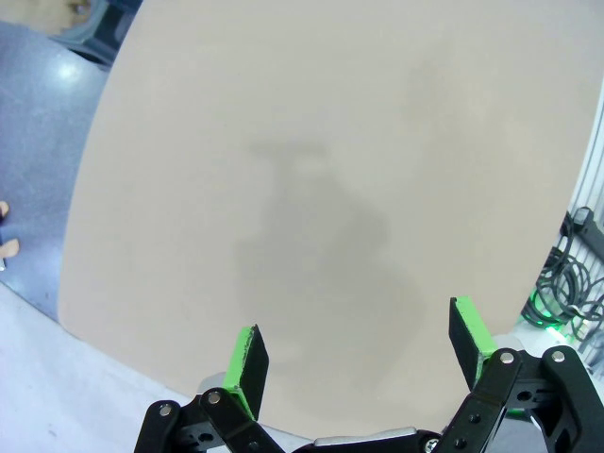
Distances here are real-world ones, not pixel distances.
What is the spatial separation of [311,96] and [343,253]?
174 millimetres

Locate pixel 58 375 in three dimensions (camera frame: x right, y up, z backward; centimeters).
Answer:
(-140.5, -81.7, -148.0)

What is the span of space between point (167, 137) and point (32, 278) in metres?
1.714

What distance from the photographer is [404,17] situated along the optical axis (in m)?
0.320

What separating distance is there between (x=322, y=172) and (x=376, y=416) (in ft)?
1.122

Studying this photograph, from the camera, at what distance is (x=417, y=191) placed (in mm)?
362

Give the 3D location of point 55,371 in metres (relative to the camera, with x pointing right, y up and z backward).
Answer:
(-1.428, -0.796, -1.477)

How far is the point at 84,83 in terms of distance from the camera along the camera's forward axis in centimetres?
119.1

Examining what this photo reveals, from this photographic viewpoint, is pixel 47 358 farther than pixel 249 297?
Yes

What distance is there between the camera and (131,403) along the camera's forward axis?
1481 millimetres

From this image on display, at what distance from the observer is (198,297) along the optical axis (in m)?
0.394

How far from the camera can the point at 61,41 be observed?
30.40 inches

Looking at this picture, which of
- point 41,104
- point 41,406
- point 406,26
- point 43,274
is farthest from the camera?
point 41,406

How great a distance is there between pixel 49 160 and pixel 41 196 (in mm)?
188

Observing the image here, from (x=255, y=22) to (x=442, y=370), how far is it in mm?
489

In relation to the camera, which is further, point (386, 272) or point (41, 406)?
point (41, 406)

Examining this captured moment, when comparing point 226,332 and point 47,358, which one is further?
point 47,358

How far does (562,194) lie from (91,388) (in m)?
2.082

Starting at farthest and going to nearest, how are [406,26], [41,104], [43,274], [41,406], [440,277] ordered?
1. [41,406]
2. [43,274]
3. [41,104]
4. [440,277]
5. [406,26]

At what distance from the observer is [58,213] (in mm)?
1324

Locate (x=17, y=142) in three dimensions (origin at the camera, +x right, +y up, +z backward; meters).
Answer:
(-1.459, 0.460, -1.255)

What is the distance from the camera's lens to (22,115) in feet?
4.021

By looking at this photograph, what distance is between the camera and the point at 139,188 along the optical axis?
1.203 ft
